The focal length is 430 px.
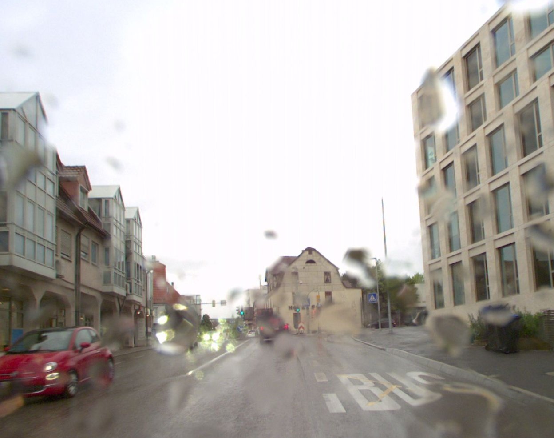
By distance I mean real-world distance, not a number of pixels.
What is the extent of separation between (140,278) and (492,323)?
24.3 meters

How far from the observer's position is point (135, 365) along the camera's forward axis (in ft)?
48.6

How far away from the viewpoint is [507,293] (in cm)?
2666

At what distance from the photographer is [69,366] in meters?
8.74

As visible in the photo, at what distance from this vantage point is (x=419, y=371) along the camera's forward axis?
989cm

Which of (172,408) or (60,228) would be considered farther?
(60,228)

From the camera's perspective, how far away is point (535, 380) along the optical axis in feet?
23.3

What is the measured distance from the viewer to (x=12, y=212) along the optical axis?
15274 millimetres

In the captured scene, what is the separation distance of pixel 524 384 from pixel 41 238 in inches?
665

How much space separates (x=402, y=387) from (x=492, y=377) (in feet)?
5.57

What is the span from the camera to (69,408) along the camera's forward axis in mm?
8464

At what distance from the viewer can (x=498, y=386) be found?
7.24m

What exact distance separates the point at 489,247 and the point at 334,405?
82.3 ft

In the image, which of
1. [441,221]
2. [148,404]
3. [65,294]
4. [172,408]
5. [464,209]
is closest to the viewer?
[172,408]

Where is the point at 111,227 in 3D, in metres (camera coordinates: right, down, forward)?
(-9.52, 0.63, 25.52)

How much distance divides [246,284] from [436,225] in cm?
1636

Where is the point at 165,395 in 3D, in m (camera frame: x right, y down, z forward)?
(-2.17, 3.38, 7.95)

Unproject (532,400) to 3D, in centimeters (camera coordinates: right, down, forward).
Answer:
(394, 274, 609)

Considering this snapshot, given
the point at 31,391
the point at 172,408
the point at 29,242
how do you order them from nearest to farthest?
the point at 172,408 → the point at 31,391 → the point at 29,242

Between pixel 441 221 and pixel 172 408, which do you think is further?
pixel 441 221

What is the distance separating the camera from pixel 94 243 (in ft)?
79.7

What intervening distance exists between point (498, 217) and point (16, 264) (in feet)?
87.5

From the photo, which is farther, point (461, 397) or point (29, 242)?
point (29, 242)
